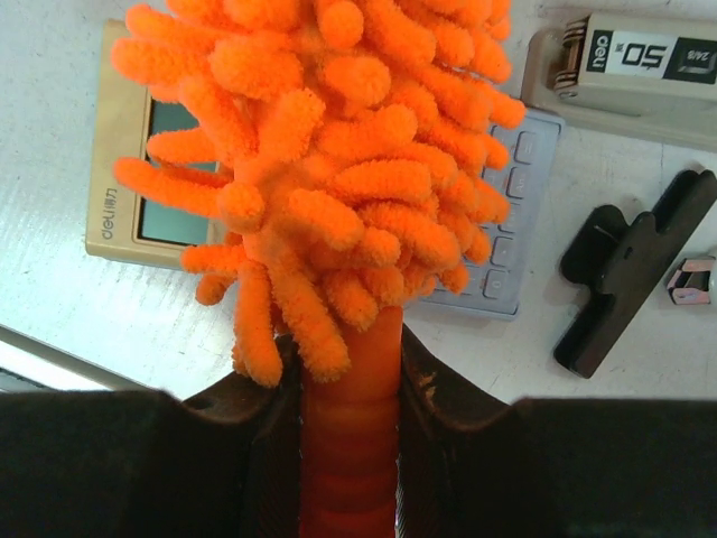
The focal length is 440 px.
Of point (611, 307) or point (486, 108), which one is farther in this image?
point (611, 307)

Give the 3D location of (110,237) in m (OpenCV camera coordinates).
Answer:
(-0.084, -0.012, 0.150)

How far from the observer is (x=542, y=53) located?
0.166 meters

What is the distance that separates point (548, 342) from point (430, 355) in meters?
0.113

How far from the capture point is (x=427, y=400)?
8.0 centimetres

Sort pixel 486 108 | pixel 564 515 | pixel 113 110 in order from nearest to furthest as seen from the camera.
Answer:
pixel 564 515 < pixel 486 108 < pixel 113 110

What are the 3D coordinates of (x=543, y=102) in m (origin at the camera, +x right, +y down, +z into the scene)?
(0.071, -0.065, 0.167)

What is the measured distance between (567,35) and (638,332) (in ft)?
0.436

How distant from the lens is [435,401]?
81mm

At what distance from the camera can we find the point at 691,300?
0.193 meters

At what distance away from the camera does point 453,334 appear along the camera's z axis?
189 mm

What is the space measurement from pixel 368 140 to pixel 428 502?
63 mm

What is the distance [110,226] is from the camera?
14.9cm

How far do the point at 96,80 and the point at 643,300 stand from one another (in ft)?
0.766

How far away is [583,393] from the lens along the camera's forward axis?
0.204 m

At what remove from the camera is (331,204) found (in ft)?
0.274

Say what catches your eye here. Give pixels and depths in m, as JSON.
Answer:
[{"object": "calculator", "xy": [140, 213], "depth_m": 0.151}, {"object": "brush", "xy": [335, 169], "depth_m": 0.087}]

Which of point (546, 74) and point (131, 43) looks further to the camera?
point (546, 74)
